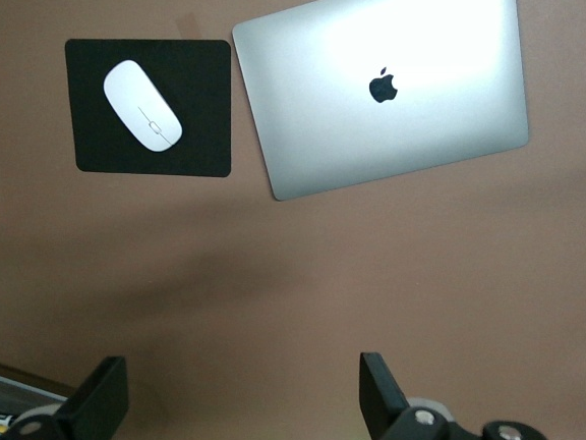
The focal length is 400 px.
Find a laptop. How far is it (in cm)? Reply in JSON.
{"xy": [388, 77], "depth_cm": 44.8}
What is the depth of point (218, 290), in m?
0.545
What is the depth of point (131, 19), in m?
0.464
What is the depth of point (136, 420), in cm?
61.7
